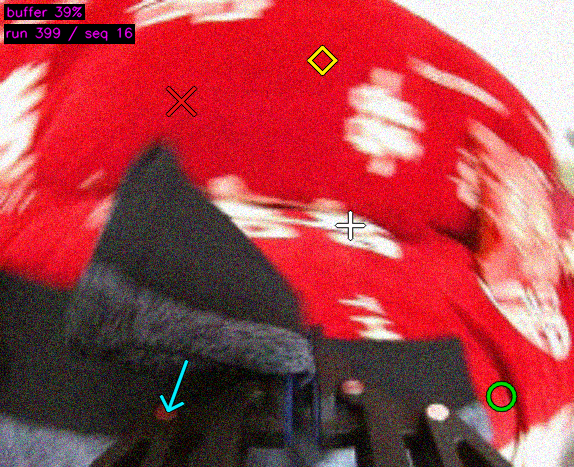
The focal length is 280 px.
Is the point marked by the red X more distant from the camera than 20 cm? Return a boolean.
true
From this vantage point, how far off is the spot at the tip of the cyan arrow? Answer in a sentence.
The scene depth at the spot at the tip of the cyan arrow is 5.9 cm.
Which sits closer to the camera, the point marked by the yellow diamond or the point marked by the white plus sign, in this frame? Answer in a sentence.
Between the point marked by the yellow diamond and the point marked by the white plus sign, the one that comes first in depth is the point marked by the yellow diamond.
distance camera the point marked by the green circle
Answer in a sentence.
Along the camera's viewing axis, the point marked by the green circle is 24.8 cm out.
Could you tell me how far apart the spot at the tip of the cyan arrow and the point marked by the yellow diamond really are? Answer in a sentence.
Measured in 3D, the distance from the spot at the tip of the cyan arrow to the point marked by the yellow diamond is 49.7 cm.
